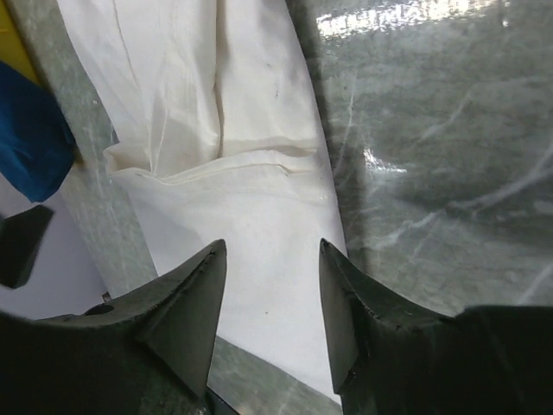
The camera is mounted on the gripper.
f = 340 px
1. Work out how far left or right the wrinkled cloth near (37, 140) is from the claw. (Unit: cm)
29.8 left
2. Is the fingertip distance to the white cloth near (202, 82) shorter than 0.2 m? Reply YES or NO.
YES
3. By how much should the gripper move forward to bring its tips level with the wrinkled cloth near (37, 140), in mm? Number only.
241
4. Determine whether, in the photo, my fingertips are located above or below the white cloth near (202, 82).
below
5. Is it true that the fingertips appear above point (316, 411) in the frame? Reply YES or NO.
YES
